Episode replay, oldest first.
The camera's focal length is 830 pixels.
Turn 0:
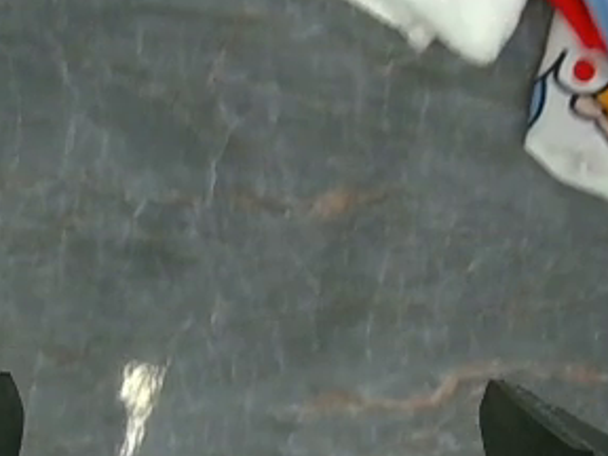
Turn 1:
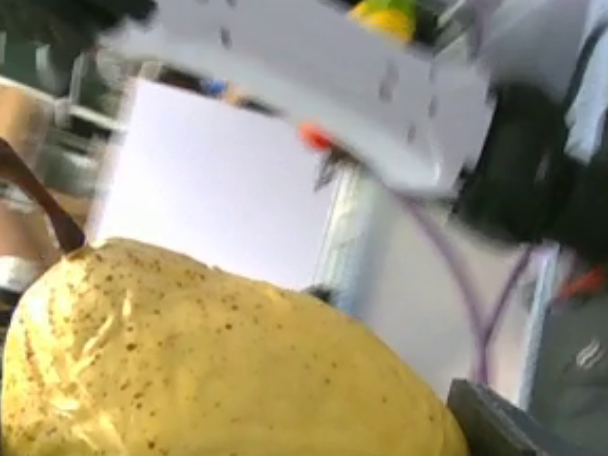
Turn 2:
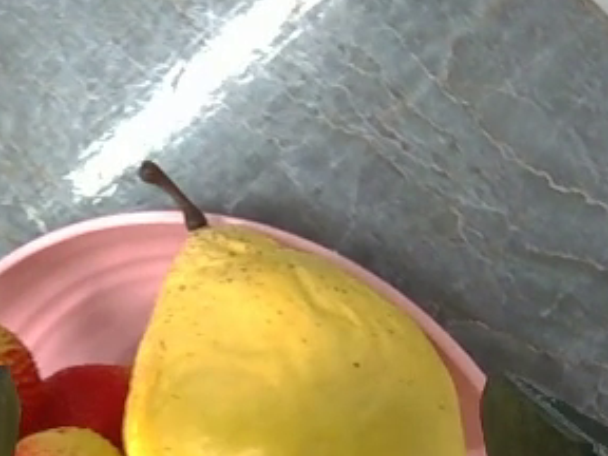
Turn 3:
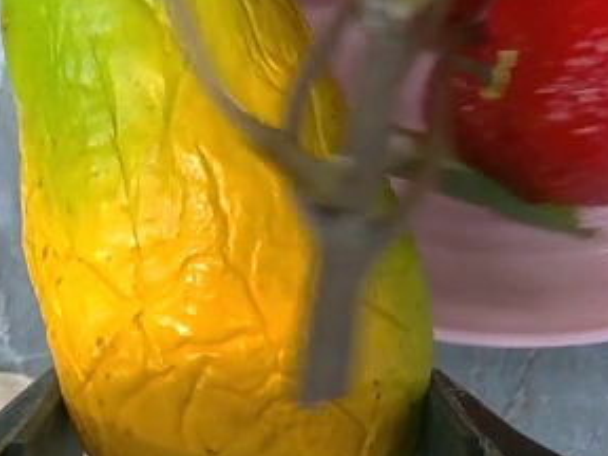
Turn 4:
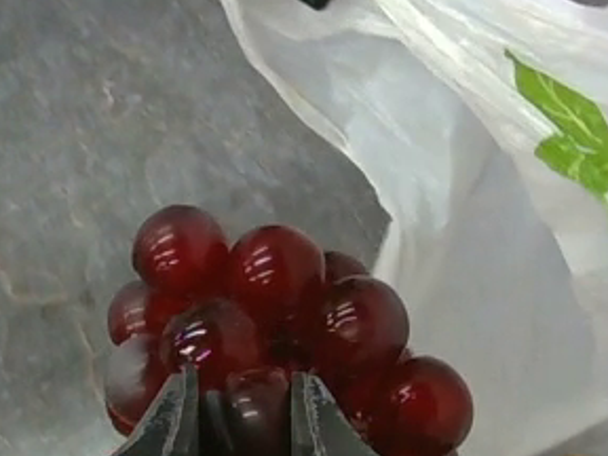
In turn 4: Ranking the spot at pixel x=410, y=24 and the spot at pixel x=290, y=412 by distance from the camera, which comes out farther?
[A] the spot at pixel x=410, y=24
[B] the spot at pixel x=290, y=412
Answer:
[A] the spot at pixel x=410, y=24
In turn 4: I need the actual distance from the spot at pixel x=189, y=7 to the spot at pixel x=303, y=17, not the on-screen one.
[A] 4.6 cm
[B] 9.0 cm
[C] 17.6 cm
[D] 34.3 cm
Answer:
[D] 34.3 cm
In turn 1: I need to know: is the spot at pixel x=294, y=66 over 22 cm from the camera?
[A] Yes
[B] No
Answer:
[A] Yes
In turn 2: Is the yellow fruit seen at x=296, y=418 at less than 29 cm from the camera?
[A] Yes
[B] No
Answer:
[A] Yes
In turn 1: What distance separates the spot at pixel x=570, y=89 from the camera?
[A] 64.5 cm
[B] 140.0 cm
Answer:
[A] 64.5 cm
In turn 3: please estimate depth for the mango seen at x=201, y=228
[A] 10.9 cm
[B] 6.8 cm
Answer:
[A] 10.9 cm
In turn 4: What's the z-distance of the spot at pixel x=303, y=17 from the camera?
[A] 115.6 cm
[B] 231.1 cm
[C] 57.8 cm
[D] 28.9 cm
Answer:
[D] 28.9 cm
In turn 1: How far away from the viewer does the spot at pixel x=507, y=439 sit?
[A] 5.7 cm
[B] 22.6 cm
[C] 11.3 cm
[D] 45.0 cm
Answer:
[C] 11.3 cm
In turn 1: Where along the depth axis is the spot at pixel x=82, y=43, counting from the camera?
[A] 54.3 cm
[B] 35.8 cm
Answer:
[B] 35.8 cm
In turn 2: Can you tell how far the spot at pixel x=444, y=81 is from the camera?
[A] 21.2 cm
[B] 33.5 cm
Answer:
[A] 21.2 cm
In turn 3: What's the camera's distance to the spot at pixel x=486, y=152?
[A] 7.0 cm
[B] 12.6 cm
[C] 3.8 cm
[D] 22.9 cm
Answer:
[B] 12.6 cm
